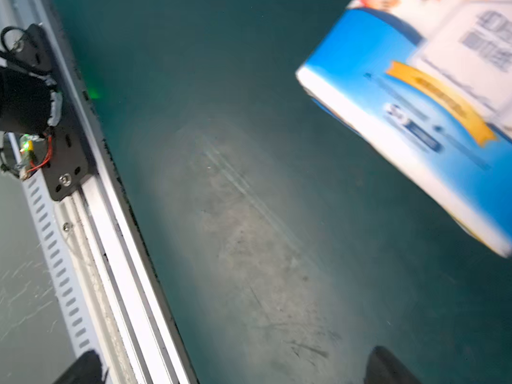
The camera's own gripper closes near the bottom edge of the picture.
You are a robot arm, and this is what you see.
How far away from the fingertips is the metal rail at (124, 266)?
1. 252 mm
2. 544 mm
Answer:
1.
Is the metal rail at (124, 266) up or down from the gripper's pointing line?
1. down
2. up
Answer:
1.
